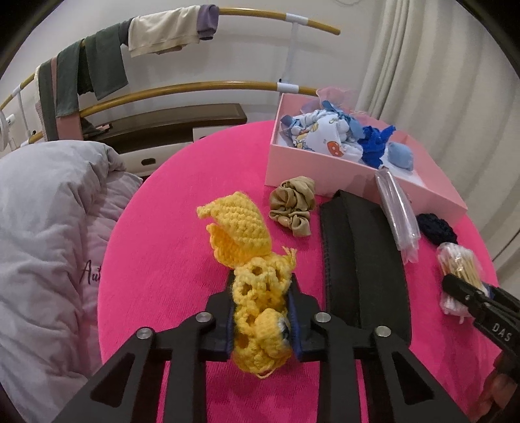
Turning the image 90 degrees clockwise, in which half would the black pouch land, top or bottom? Bottom
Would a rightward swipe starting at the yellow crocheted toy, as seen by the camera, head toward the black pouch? Yes
